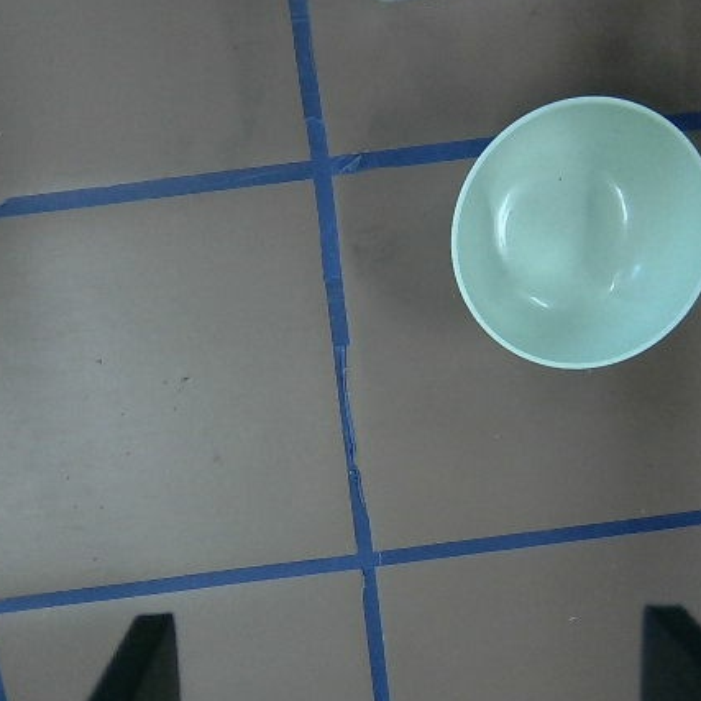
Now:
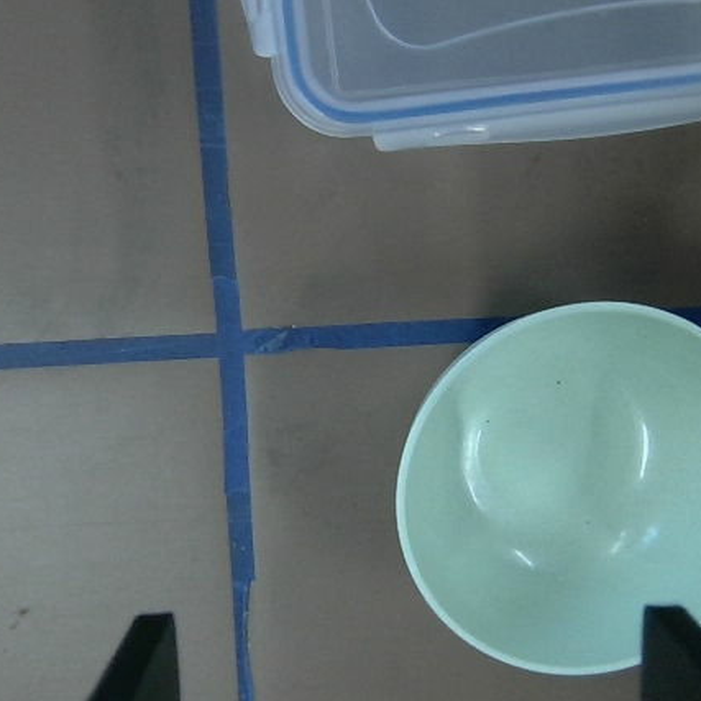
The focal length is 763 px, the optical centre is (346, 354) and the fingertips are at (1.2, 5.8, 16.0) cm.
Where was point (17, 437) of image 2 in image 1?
[174, 248]
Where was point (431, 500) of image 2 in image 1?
[475, 260]
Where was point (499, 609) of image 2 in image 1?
[530, 333]
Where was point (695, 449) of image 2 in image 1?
[660, 216]
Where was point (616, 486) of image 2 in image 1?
[606, 251]
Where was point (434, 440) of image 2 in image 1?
[473, 221]
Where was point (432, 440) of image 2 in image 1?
[472, 220]
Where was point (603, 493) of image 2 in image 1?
[597, 257]
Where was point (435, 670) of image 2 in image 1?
[485, 403]
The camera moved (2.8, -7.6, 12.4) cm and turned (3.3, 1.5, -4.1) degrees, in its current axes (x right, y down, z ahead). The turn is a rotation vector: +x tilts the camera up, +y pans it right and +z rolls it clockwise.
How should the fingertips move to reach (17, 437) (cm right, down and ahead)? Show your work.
Same point in image 1: (174, 248)
Lens distortion: small
Without the rotation = (174, 248) rotated by (-3.3, -1.5, 4.1) degrees = (161, 279)
Shift in y = 279 - 437 = -158 px
Pixels from centre = 279 - 354 = -75 px
Depth = (focal length * move down - pixels from centre * move ahead) / shift = (763 * (-7.6) - (-75) * 12.4) / (-158) = (-5798.8 - (-930)) / (-158) = -4868.8 / (-158) = 30.8 cm
Right of the camera = (x - centre x) * depth / focal length = (17 - 346) * 30.8 / 763 = -13.3 cm
Down from the camera = (y - centre y) * depth / focal length = (437 - 354) * 30.8 / 763 = 3.4 cm
Offset = (right, down, depth) - fingertips = (-13.3, 3.4, 30.8) - (1.2, 5.8, 16.0) = (-14.5, -2.4, 14.8) cm
Between the fingers? no
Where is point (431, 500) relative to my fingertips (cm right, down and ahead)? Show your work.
Same point in image 1: (475, 260)
Lens distortion: small
Without the rotation = (475, 260) rotated by (-3.3, -1.5, 4.1) degrees = (459, 313)
Shift in y = 313 - 500 = -187 px
Pixels from centre = 313 - 354 = -41 px
Depth = (focal length * move down - pixels from centre * move ahead) / shift = (763 * (-7.6) - (-41) * 12.4) / (-187) = (-5798.8 - (-508.4)) / (-187) = -5290.4 / (-187) = 28.3 cm
Right of the camera = (x - centre x) * depth / focal length = (431 - 346) * 28.3 / 763 = 3.2 cm
Down from the camera = (y - centre y) * depth / focal length = (500 - 354) * 28.3 / 763 = 5.4 cm
Offset = (right, down, depth) - fingertips = (3.2, 5.4, 28.3) - (1.2, 5.8, 16.0) = (2.0, -0.4, 12.3) cm
Between the fingers? no
